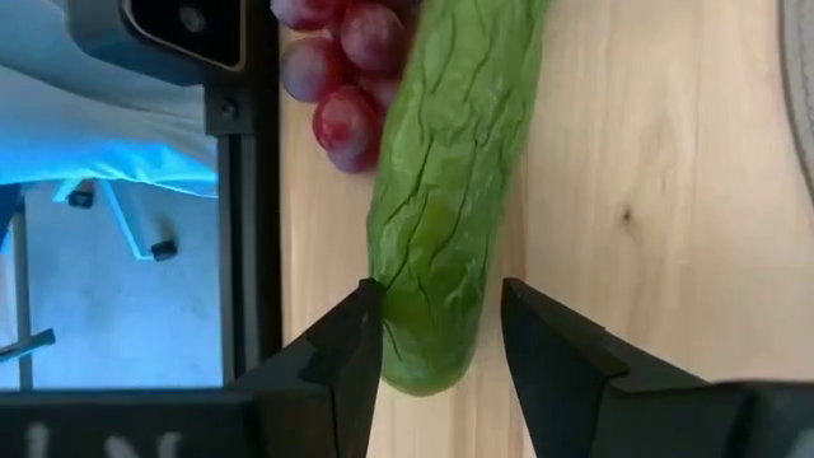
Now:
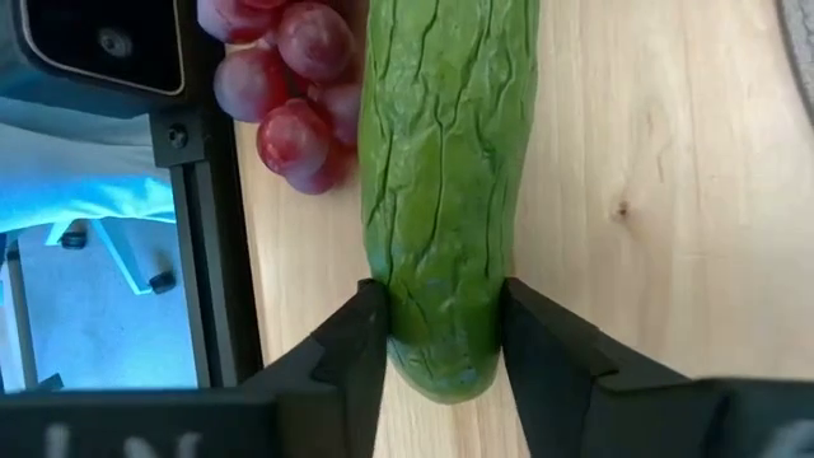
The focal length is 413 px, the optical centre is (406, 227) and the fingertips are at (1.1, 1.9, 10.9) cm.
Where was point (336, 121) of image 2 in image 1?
[380, 111]
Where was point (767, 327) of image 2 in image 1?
[748, 329]
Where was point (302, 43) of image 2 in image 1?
[363, 39]
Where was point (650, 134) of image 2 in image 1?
[658, 151]
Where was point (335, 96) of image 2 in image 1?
[381, 88]
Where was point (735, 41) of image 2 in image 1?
[741, 81]
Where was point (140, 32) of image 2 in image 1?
[212, 12]
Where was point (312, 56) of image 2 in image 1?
[370, 51]
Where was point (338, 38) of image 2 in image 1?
[395, 39]
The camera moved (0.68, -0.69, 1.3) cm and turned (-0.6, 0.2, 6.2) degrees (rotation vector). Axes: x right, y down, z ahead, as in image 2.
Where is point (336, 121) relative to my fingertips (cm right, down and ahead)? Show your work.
Match in image 1: (380, 111)
Lens distortion: small
Without the rotation = (380, 111) rotated by (0.6, -0.2, -6.2) degrees = (366, 110)
Shift in x = 366 - 336 = 30 px
Pixels from centre = 366 - 406 = -40 px
Depth = (focal length * move right - pixels from centre * move ahead) / shift = (413 * 0.68 - (-40) * 1.3) / 30 = (280.84 - (-52)) / 30 = 332.84 / 30 = 11.1 cm
Right of the camera = (x - centre x) * depth / focal length = (336 - 406) * 11.1 / 413 = -1.9 cm
Down from the camera = (y - centre y) * depth / focal length = (121 - 227) * 11.1 / 413 = -2.8 cm
Offset = (right, down, depth) - fingertips = (-1.9, -2.8, 11.1) - (1.1, 1.9, 10.9) = (-3.0, -4.7, 0.2) cm
Between the fingers? no
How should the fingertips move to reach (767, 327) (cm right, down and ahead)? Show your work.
Match in image 1: (748, 329)
Lens distortion: small
Without the rotation = (748, 329) rotated by (0.6, -0.2, -6.2) degrees = (754, 287)
Shift in y = 287 - 327 = -40 px
Pixels from centre = 287 - 227 = 60 px
Depth = (focal length * move down - pixels from centre * move ahead) / shift = (413 * (-0.69) - 60 * 1.3) / (-40) = (-284.97 - 78) / (-40) = -362.97 / (-40) = 9.1 cm
Right of the camera = (x - centre x) * depth / focal length = (767 - 406) * 9.1 / 413 = 8.0 cm
Down from the camera = (y - centre y) * depth / focal length = (327 - 227) * 9.1 / 413 = 2.2 cm
Offset = (right, down, depth) - fingertips = (8.0, 2.2, 9.1) - (1.1, 1.9, 10.9) = (6.9, 0.3, -1.8) cm
Between the fingers? no
